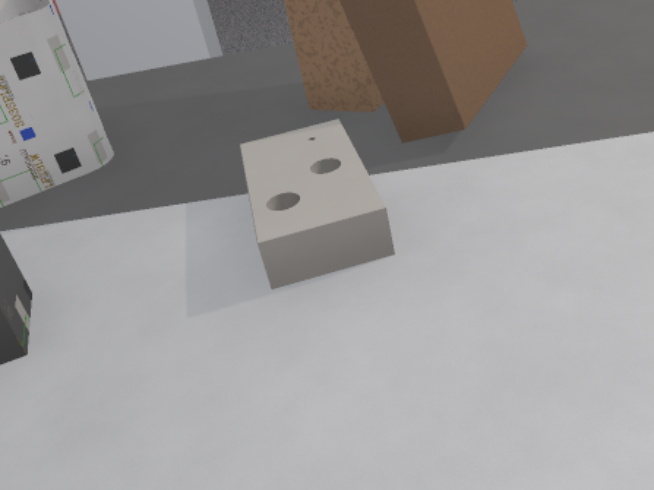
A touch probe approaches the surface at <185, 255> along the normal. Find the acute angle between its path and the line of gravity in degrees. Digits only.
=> 0
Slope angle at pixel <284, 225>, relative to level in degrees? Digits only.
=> 1
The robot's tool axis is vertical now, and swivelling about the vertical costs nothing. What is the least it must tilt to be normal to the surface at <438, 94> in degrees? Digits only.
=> 90
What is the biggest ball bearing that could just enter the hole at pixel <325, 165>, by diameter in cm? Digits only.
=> 2
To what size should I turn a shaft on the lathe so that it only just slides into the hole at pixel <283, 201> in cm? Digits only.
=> 2
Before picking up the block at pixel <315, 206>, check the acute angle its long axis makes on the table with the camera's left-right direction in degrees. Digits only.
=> 79
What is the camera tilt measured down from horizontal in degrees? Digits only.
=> 33
